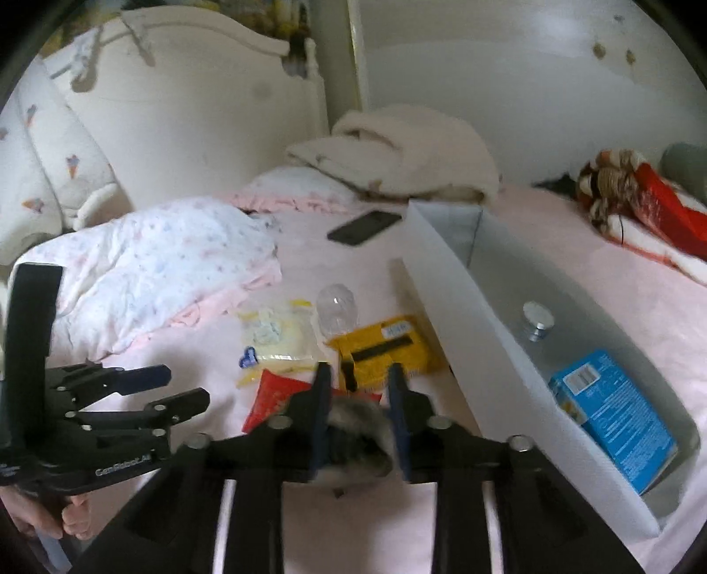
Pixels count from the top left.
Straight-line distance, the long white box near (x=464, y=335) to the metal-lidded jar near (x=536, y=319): 67 millimeters.
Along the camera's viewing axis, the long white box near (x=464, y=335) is 166 millimeters out.
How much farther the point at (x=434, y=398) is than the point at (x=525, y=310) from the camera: 39 millimeters.
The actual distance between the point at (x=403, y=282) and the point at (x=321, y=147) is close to 588 millimeters.
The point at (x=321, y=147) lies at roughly 720 millimeters from the camera.
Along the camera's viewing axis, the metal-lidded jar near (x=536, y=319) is 174 millimeters out.
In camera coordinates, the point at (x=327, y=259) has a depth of 454 millimeters.
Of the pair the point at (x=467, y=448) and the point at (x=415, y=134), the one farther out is the point at (x=415, y=134).
